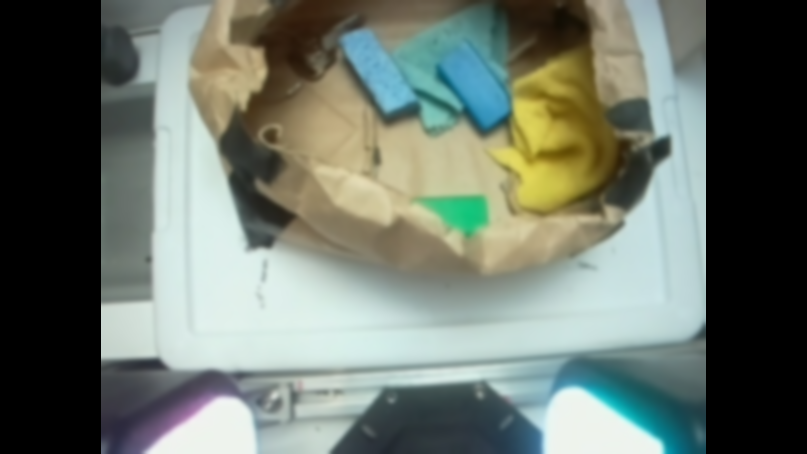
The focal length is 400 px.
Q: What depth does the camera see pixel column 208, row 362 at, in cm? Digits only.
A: 27.1
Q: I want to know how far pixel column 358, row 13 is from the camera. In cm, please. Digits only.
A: 31.0
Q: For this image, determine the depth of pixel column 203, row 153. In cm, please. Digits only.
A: 29.5
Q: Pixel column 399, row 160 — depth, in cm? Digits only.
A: 30.3
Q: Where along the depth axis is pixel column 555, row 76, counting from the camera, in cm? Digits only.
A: 25.9
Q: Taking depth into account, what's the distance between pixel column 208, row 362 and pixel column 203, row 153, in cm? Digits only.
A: 15.5
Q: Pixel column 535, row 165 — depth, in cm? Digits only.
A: 29.3
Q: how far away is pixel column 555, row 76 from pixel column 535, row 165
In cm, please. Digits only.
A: 6.2
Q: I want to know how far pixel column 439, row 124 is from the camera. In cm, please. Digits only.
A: 30.3
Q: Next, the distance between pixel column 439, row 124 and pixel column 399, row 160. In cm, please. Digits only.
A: 4.0
